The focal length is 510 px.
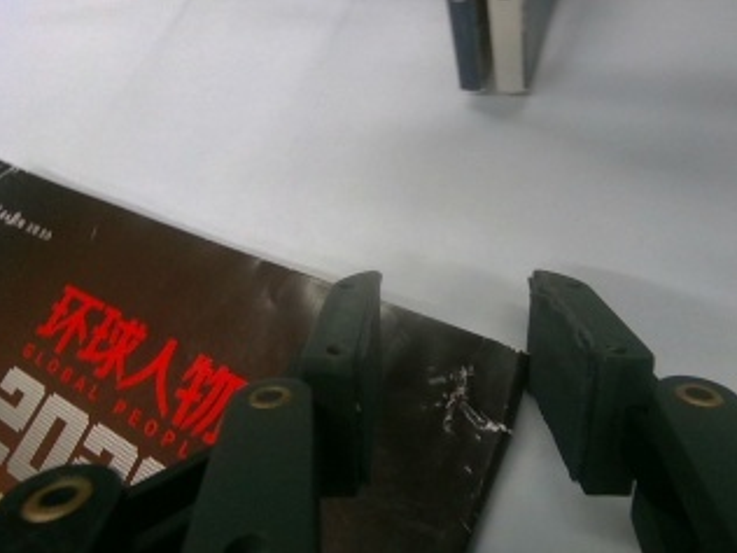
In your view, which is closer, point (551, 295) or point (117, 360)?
point (551, 295)

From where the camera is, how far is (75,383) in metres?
0.150

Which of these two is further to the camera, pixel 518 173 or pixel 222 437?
pixel 518 173

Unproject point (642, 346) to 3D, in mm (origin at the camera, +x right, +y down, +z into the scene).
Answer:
(37, 9, 65)

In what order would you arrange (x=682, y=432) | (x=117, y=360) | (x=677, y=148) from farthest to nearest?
(x=117, y=360), (x=677, y=148), (x=682, y=432)

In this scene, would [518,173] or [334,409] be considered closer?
[334,409]

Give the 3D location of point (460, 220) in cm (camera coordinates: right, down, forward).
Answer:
(2.4, -1.4, 12.8)

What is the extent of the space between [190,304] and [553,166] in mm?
105

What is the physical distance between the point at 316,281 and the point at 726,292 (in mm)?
95

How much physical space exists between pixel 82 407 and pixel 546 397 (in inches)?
5.00

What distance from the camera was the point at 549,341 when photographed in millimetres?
80

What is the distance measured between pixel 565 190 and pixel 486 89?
0.033 m

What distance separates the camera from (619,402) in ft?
0.212

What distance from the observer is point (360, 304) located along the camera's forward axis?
87 millimetres

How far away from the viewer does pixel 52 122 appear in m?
0.214

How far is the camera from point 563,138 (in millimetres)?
126

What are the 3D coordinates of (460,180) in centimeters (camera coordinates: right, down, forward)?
(2.5, -2.5, 13.3)

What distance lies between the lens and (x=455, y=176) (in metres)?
0.134

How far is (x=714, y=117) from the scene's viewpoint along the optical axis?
0.114m

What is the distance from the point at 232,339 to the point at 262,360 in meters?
0.013

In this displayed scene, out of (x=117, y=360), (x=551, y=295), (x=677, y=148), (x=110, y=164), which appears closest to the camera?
(x=551, y=295)

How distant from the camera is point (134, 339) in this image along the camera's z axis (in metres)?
0.149

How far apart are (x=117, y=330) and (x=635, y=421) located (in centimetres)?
13.9
